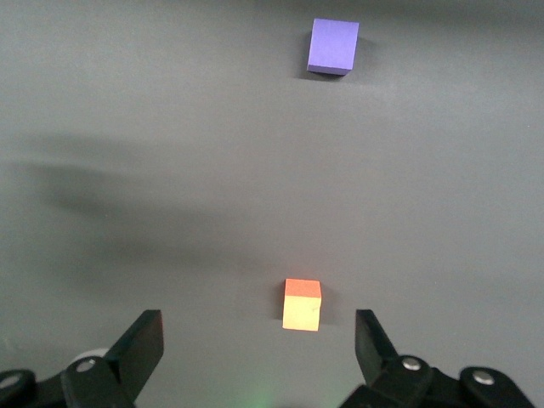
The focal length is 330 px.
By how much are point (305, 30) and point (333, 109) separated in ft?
0.41

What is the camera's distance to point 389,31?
1.614 ft

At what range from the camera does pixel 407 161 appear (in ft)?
1.75

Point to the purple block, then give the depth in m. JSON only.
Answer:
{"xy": [332, 46], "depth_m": 0.455}

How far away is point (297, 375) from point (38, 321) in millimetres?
527

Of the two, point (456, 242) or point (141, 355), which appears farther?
point (456, 242)

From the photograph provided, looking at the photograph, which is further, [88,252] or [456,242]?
[88,252]

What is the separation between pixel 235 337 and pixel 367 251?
30.1 cm

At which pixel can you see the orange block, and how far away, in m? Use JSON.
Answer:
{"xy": [301, 304], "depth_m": 0.544}

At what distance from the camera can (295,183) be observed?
1.822 ft

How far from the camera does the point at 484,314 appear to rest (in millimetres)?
588

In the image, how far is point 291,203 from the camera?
1.851 feet

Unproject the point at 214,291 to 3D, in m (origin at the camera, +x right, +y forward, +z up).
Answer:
(-0.111, 0.613, -0.162)

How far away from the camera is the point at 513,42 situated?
485 mm

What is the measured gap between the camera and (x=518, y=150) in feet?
1.71

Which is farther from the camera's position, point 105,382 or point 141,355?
point 141,355

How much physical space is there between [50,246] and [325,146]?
538 millimetres

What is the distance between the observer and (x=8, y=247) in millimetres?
619

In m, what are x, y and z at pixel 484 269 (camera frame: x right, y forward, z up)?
(0.366, 0.569, -0.111)
